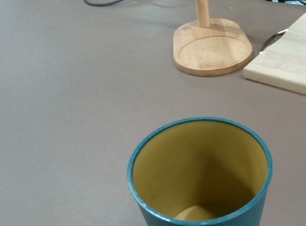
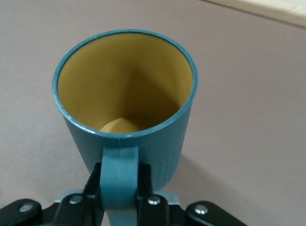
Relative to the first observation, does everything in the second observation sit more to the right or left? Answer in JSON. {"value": "left"}
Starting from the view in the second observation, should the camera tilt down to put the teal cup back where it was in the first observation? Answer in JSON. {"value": "no"}
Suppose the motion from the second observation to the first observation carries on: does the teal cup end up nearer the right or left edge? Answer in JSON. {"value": "right"}
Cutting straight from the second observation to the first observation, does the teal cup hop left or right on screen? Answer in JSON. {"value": "right"}
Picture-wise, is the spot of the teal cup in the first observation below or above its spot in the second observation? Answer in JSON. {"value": "below"}
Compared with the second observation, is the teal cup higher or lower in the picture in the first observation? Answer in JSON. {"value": "lower"}
